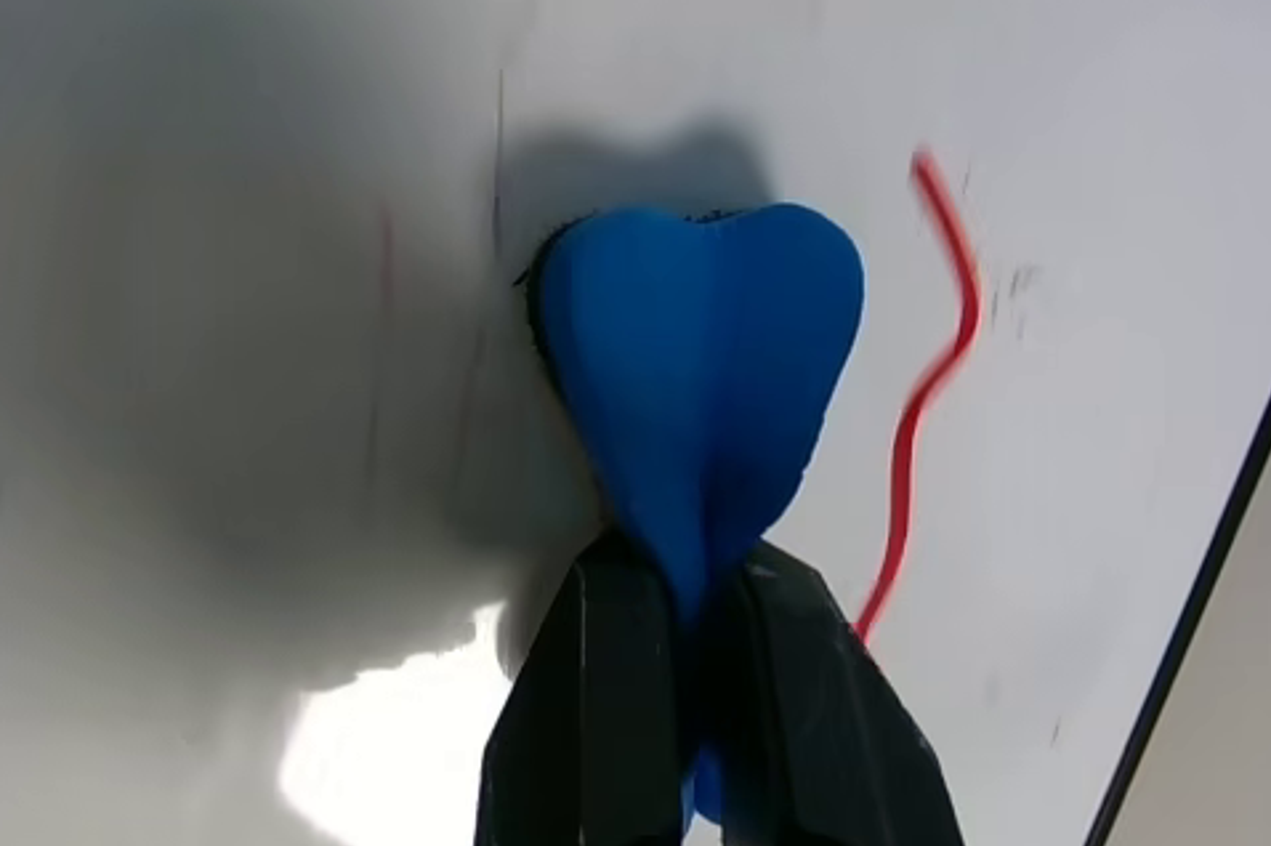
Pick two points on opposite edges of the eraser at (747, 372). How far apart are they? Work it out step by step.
Real span ~ 3.3 cm
Opposite edges: (583, 446), (860, 323)
Span in the image = sqrt((860 - 583)**2 + (446 - 323)**2) = 303 px
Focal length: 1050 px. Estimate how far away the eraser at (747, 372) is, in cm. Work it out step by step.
Depth = focal length * real span / span in the image = 1050 * 3.3 / 303 = 11.4 cm
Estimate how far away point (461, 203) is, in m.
0.116
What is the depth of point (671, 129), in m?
0.121
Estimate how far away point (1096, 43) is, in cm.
13.9
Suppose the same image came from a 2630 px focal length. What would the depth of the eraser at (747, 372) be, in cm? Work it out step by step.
Depth = focal length * real span / span in the image = 2630 * 3.3 / 303 = 28.6 cm
